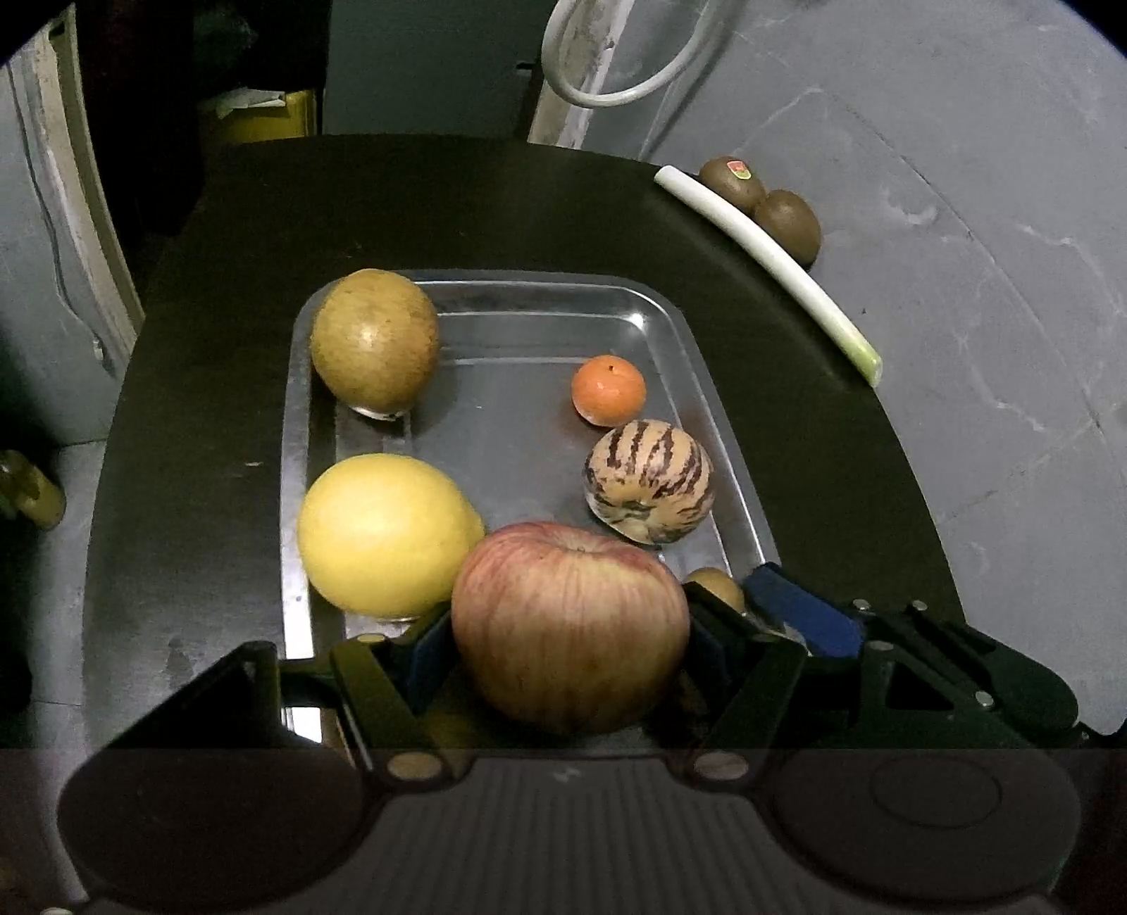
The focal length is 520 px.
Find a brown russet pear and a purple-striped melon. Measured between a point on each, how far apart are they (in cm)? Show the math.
Brown russet pear: pixel (375, 338), depth ≈ 18.0 cm
Purple-striped melon: pixel (650, 481), depth ≈ 18.9 cm
Difference in the image plane ≈ 11.5 cm
Depth difference = 18.9 - 18.0 = 0.9 cm
Total distance = sqrt(difference in the image plane^2 + depth difference^2) = sqrt(11.5^2 + 0.9^2) = 11.5 cm
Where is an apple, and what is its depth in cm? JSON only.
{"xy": [569, 627], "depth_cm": 11.4}
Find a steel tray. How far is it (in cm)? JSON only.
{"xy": [712, 395], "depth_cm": 25.9}
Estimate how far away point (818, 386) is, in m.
0.319
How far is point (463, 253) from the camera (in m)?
0.282
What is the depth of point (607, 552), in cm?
13.2
